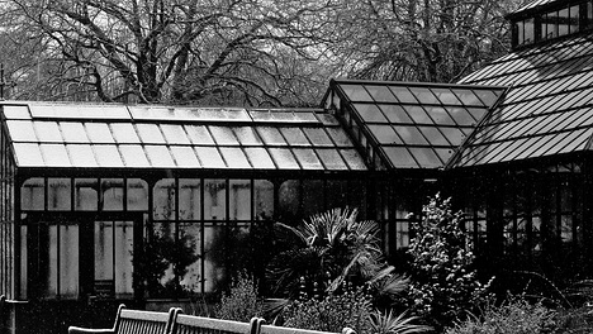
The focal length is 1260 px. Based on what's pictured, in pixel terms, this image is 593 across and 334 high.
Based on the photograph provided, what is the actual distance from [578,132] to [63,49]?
17.7 m

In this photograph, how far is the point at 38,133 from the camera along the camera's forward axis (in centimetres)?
1875

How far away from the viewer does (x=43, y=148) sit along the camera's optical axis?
18376mm

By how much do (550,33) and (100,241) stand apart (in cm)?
1170

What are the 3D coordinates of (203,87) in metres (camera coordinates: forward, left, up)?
(33.38, 2.46, 2.09)

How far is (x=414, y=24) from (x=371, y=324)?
23525 mm

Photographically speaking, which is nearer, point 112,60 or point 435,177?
point 435,177

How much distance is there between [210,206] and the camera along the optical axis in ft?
63.1

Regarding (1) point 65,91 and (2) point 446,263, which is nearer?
(2) point 446,263

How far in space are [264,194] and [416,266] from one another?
8.70 feet

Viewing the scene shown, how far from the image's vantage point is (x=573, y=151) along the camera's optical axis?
17870 millimetres

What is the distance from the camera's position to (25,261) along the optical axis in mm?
17787

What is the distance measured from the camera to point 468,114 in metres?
22.6

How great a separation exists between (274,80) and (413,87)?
11.1m

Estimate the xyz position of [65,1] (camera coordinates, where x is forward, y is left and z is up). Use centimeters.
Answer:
(3286, 604, 433)

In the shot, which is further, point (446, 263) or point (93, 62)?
point (93, 62)

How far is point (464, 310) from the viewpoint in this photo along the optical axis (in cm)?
1846

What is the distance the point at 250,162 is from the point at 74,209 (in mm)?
2961

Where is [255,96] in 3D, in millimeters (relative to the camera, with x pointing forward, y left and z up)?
(34180, 1117, 1892)

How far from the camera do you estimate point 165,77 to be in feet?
111

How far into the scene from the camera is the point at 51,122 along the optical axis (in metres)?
19.2
